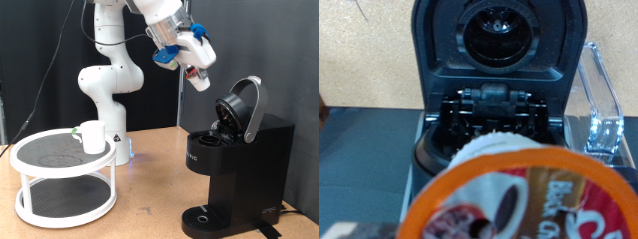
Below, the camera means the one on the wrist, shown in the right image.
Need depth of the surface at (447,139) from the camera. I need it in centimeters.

That's 24.6 cm.

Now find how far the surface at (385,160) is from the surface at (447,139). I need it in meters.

My estimate is 0.341 m.

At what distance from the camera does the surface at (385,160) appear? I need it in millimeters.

549 mm, roughly.

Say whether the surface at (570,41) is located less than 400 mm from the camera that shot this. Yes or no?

Yes

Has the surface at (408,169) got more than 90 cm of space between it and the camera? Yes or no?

No

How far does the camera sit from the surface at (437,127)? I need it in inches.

The depth is 8.8 in.

